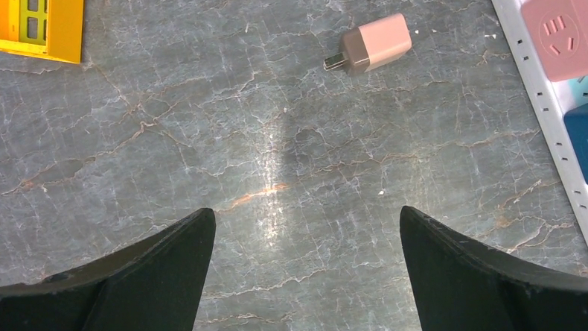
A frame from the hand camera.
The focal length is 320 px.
(1) To keep the pink cube at (573,21) in view, which half of the photo should you cover, the right or left?
Solution: left
(2) To get the pink cube at (573,21) out of the picture by the longest sideways route, do I slide it left or right?
Solution: left
(3) Measured horizontally, which side edge of the photo is a shorter distance from the white power strip: right or left?
Solution: right
(4) Splitting the image down the middle and listing items per half, on which half's list, left or right, does the white power strip not appear?
Solution: left
